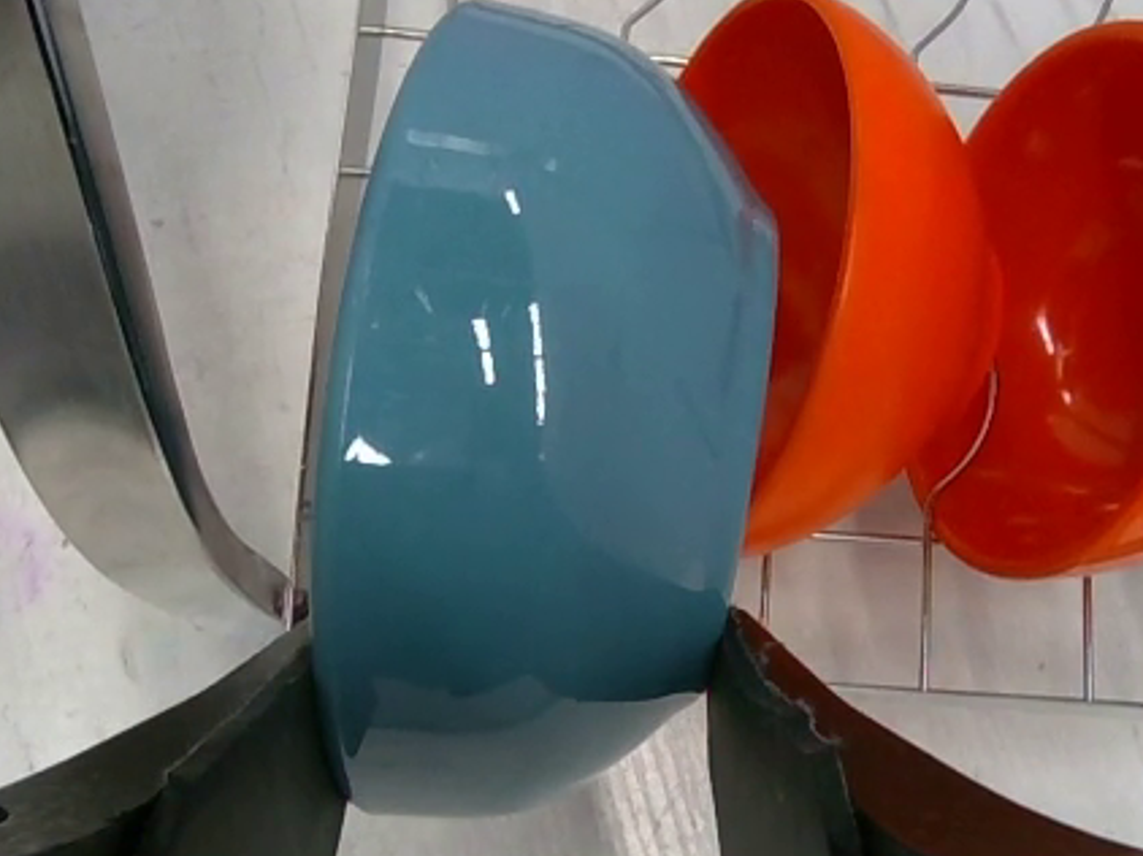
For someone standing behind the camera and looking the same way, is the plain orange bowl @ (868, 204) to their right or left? right
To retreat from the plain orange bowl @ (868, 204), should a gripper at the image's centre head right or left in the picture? left
